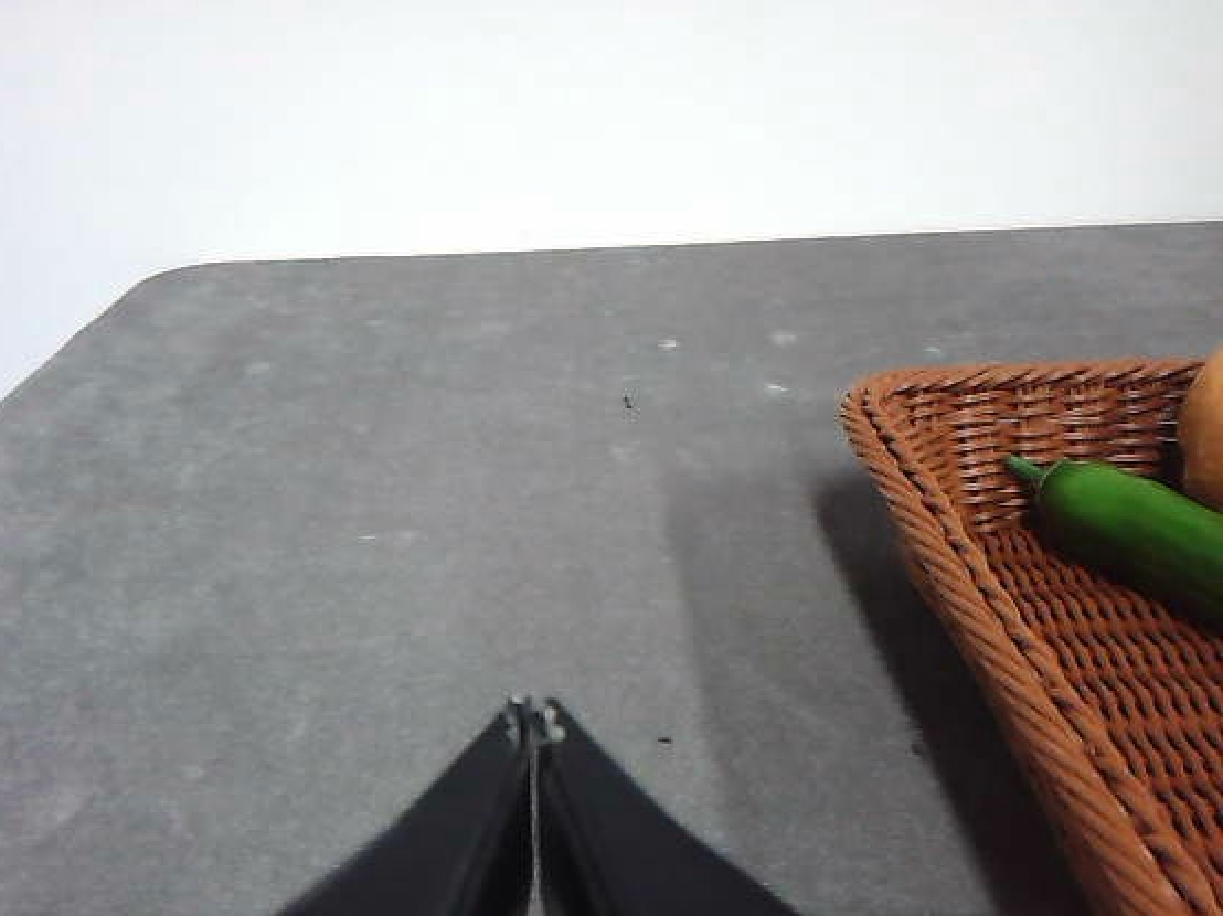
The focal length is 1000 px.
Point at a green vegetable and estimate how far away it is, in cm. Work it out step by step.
Pixel: (1113, 519)
Edges: (1101, 568), (1146, 479)
Span in the image = √((1146 - 1101)² + (568 - 479)²) = 100 px
Physical span ≈ 3.2 cm
Distance = focal length × physical span / span in the image = 1000 × 3.2 / 100 = 32.0 cm
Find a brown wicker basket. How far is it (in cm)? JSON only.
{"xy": [1102, 683], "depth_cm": 29.7}
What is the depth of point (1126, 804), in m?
0.19
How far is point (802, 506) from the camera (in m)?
0.41
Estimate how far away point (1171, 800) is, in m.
0.26
